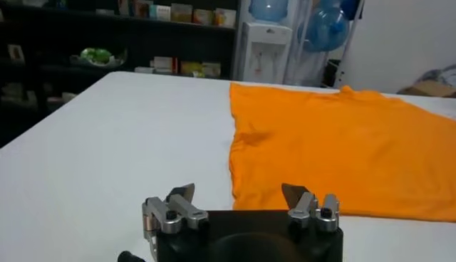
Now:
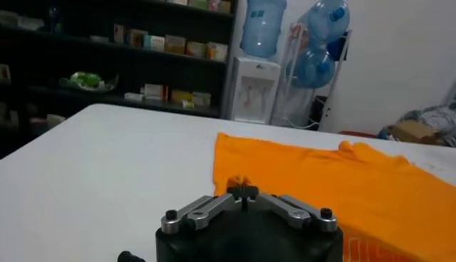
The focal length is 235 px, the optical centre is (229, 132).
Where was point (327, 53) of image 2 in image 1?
[341, 11]
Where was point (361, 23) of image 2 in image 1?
out of view
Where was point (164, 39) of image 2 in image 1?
[170, 8]
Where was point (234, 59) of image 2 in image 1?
[243, 25]
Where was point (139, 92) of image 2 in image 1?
[149, 65]
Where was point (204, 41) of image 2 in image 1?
[211, 8]
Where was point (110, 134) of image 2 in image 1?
[134, 97]
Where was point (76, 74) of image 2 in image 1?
[86, 50]
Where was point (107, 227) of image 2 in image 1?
[147, 172]
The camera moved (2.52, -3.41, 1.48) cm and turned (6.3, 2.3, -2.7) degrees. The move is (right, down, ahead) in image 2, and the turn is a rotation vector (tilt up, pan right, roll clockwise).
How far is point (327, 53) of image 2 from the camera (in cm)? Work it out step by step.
Match in image 1: (341, 11)
Lens distortion: small
Without the rotation = (341, 11) rotated by (-6.3, -2.3, 2.7) degrees = (329, 49)
Shift in y = 49 - 53 = -4 px, too small to triangulate
Estimated depth ≈ 167.4 cm
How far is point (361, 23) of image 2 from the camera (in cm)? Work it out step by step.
Match in image 1: out of view, so can't triangulate
Estimated depth ≈ 188.9 cm
